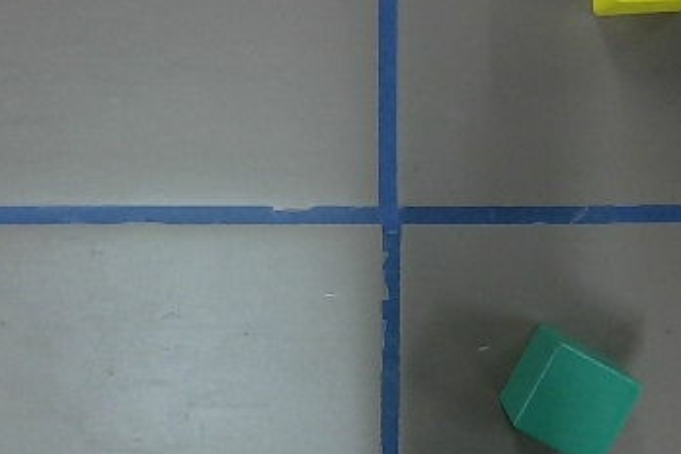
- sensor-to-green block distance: 450 millimeters
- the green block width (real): 60 millimeters
